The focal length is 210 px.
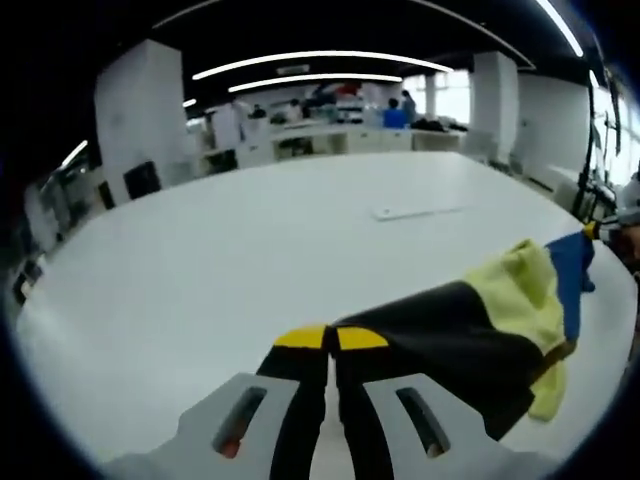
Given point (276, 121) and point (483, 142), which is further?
point (276, 121)

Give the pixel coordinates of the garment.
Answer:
(480, 335)

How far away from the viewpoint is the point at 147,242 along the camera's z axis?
396 mm

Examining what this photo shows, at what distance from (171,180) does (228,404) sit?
2.574 meters

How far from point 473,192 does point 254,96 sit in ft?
20.566

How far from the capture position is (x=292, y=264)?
302 mm

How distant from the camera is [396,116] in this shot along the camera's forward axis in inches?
83.62

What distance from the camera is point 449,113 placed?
13.299 ft

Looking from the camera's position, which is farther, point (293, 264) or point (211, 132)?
point (211, 132)

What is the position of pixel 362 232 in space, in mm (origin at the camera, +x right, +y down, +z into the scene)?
(59, -5, 360)

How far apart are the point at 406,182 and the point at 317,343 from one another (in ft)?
1.833

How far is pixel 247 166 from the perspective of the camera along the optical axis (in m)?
1.924

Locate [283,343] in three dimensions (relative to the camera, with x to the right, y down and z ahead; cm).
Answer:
(-2.1, 5.1, 9.0)

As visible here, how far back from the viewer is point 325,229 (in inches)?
14.82

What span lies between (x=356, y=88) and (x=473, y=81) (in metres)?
3.334

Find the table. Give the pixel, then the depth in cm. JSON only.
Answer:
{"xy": [230, 260], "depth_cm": 31.7}

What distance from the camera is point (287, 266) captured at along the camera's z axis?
298mm

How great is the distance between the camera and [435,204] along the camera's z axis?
1.424 feet

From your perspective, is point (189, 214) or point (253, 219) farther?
point (189, 214)
